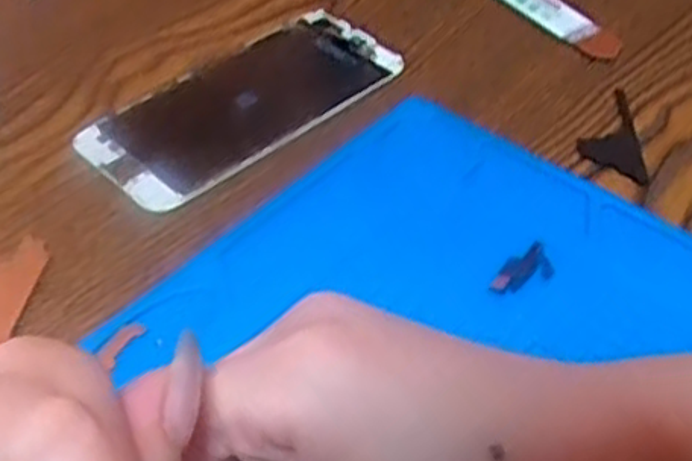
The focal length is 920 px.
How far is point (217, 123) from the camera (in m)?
0.387
